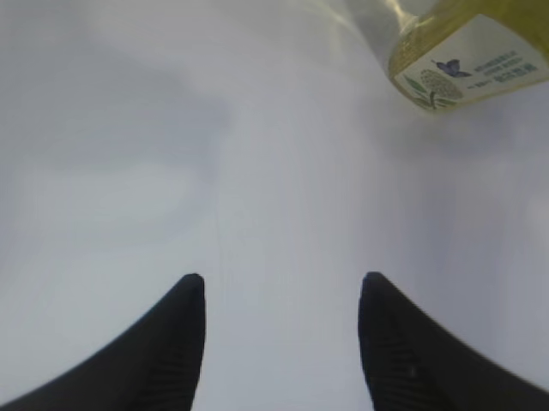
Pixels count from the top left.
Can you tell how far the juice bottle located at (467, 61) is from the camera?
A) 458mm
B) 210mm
B
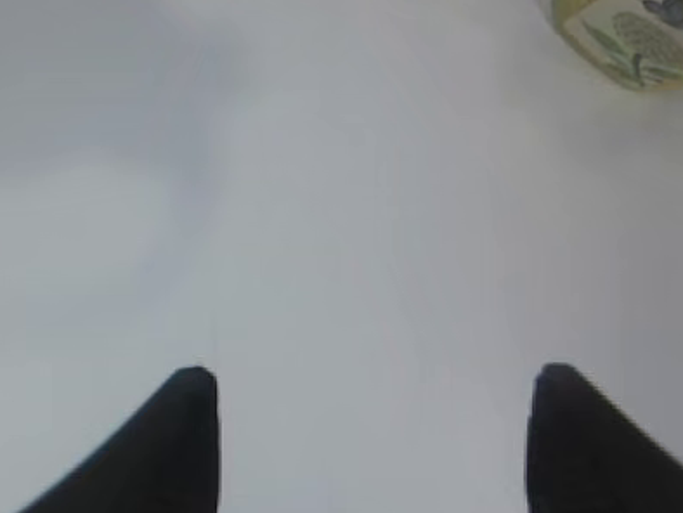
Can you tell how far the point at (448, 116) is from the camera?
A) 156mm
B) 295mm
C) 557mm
B
